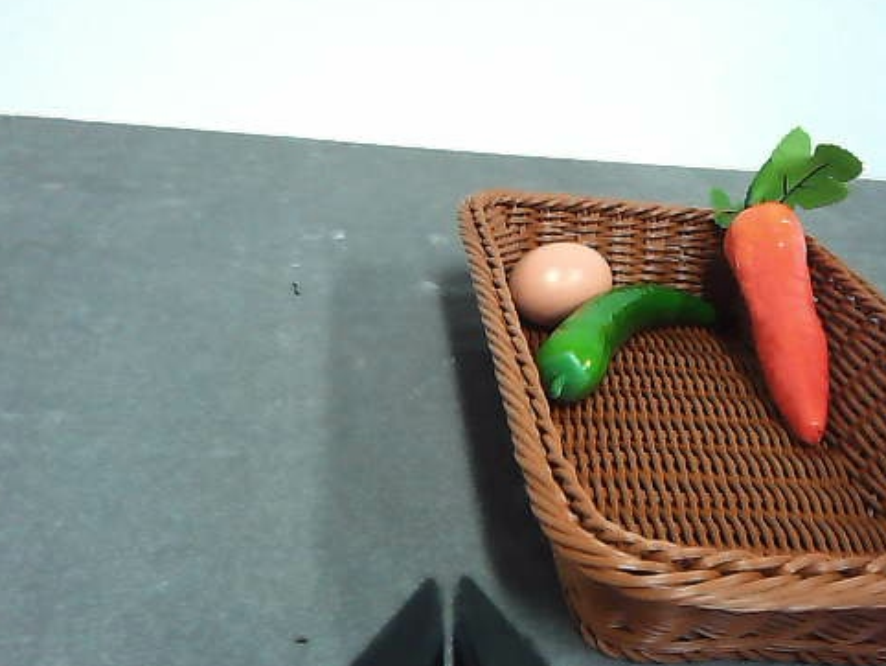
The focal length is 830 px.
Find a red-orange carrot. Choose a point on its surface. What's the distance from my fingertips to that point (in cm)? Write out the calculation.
Where the fingertips would meet: at (456, 601), depth ≈ 12.3 cm
Red-orange carrot: at (763, 238), depth ≈ 43.2 cm
Ahead = object depth - fingertip depth = 43.2 - 12.3 = 30.9 cm
Right of the fingertips ≈ 16.1 cm
Down from the fingertips ≈ -11.3 cm
Total distance = sqrt(ahead^2 + right^2 + down^2) = sqrt(30.9^2 + 16.1^2 + (-11.3)^2) = 36.6 cm
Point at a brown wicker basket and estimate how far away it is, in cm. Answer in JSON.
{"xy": [690, 481], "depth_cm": 35.3}
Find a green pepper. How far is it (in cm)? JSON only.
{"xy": [576, 354], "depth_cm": 37.1}
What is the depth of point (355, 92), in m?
0.706
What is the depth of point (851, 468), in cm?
36.9
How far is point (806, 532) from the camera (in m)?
0.333
